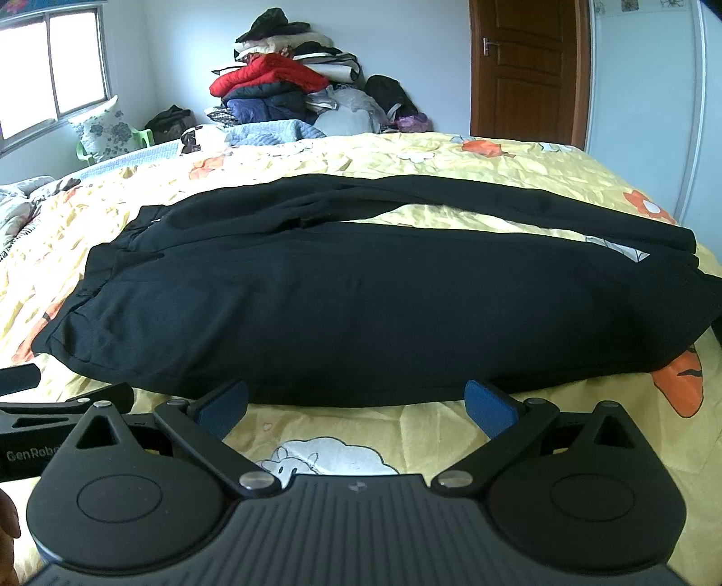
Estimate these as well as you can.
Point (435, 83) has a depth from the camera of 1985 mm.
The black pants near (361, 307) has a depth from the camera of 241 mm.
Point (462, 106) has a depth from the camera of 2057 mm.
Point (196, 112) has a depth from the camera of 2335 mm.
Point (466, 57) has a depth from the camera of 1814 mm.
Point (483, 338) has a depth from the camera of 211 mm.
